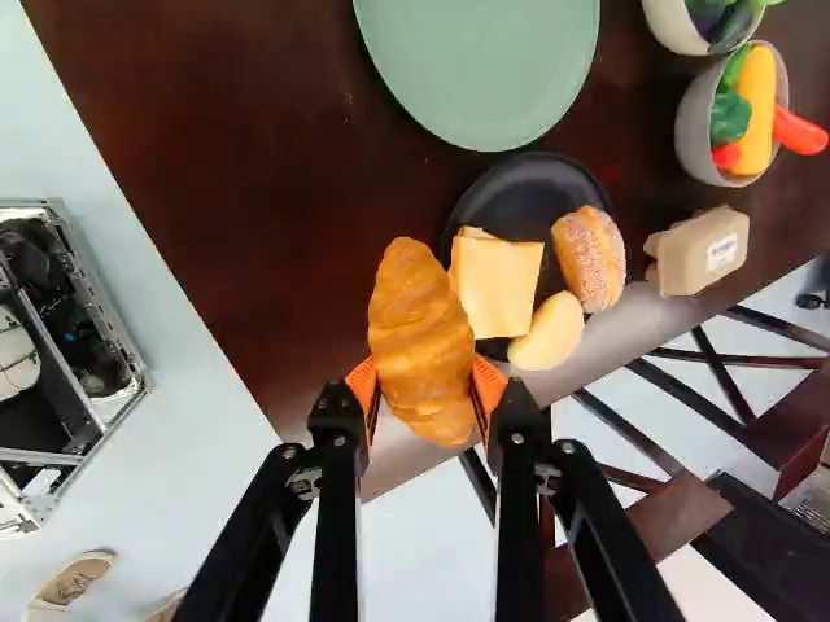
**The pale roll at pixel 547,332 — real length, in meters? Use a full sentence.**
Measured end to end, the pale roll at pixel 547,332 is approximately 0.108 meters.

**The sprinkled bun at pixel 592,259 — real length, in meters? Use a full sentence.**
Measured end to end, the sprinkled bun at pixel 592,259 is approximately 0.122 meters.

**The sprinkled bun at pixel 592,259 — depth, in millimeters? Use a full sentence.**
The camera sees the sprinkled bun at pixel 592,259 at a depth of 353 millimeters.

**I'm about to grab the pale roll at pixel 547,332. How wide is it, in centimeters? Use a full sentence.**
The pale roll at pixel 547,332 is roughly 6.1 centimeters across.

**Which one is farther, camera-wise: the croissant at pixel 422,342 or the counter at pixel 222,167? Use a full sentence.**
Between the counter at pixel 222,167 and the croissant at pixel 422,342, the one that lies farther from the camera is the counter.

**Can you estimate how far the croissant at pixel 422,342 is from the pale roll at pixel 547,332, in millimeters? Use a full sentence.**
The real-world distance between the pale roll at pixel 547,332 and the croissant at pixel 422,342 is approximately 256 millimeters.

